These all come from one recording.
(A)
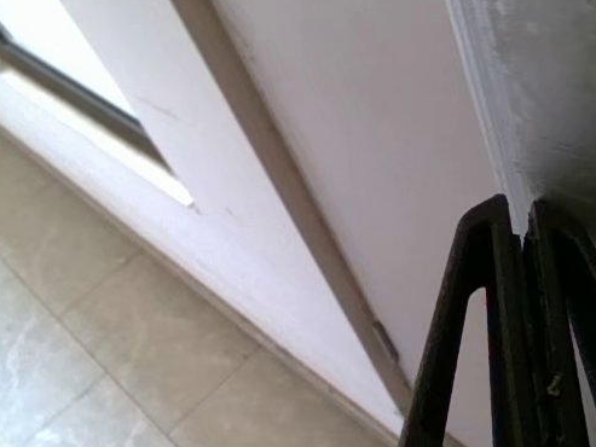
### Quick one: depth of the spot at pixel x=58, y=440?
roughly 1.89m

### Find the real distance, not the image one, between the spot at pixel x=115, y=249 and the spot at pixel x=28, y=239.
roughly 0.34m

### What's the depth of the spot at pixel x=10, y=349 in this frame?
roughly 2.17m

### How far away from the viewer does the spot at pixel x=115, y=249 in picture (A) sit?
roughly 2.28m

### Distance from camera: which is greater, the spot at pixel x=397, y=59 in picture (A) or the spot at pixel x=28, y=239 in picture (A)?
the spot at pixel x=28, y=239 in picture (A)

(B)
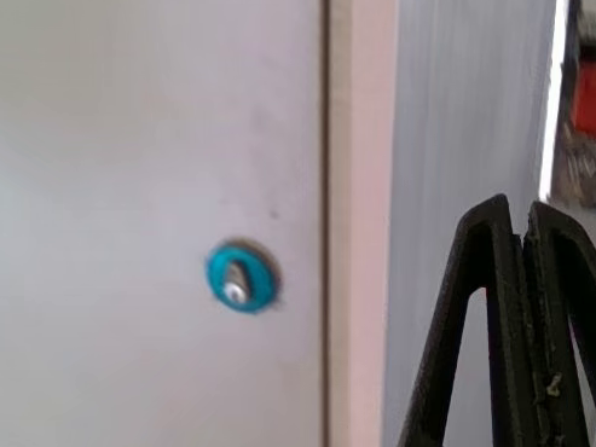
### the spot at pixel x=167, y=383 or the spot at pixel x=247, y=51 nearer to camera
the spot at pixel x=247, y=51

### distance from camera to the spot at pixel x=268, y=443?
roughly 0.56m

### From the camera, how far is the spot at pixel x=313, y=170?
roughly 0.45m

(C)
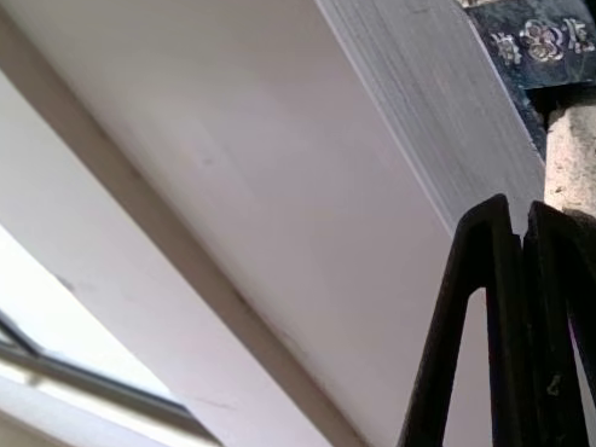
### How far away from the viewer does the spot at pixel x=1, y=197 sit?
roughly 1.06m

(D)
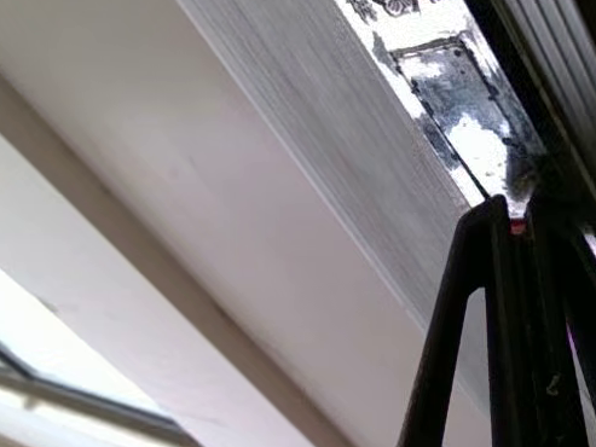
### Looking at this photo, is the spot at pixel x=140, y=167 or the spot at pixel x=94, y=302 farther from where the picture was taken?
the spot at pixel x=94, y=302

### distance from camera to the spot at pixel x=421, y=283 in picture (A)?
roughly 0.89m

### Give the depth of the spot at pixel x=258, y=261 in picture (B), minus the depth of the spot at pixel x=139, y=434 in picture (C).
-1.31m

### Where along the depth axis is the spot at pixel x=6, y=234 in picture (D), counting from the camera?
roughly 0.97m

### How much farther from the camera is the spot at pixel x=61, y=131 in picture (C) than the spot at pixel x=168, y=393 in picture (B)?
0.21m

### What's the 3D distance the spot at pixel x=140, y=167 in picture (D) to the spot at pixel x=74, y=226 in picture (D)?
roughly 0.16m

